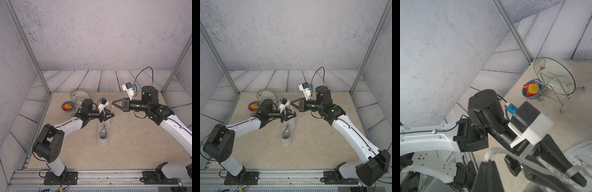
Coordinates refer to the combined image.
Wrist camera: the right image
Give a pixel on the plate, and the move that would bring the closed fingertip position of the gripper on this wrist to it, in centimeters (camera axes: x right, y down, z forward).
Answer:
(554, 74), offset (22.4, -12.8, 33.6)

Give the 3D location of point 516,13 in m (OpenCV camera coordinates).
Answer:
(0.111, -0.420, 0.628)

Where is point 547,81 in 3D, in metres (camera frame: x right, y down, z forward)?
(0.219, -0.055, 0.483)

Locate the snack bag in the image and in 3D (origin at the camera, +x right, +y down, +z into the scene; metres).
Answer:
(530, 88), at (0.180, -0.035, 0.579)

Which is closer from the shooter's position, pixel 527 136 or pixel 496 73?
pixel 527 136

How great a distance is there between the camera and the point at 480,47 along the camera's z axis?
0.665 m

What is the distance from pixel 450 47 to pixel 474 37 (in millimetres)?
149

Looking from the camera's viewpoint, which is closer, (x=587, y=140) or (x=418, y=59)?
(x=587, y=140)

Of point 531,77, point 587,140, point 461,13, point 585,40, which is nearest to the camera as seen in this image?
point 587,140

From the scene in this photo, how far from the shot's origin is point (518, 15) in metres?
0.629

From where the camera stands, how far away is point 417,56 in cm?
52.1

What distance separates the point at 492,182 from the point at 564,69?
0.395 metres

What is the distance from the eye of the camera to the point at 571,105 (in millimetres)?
446

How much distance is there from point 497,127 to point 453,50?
1.751ft

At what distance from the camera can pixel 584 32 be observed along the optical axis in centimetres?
46.6

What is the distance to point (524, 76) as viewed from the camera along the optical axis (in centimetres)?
73.5

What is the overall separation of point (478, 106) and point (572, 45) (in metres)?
0.555

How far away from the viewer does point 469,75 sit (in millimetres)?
674

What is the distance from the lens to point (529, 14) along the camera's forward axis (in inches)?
22.79
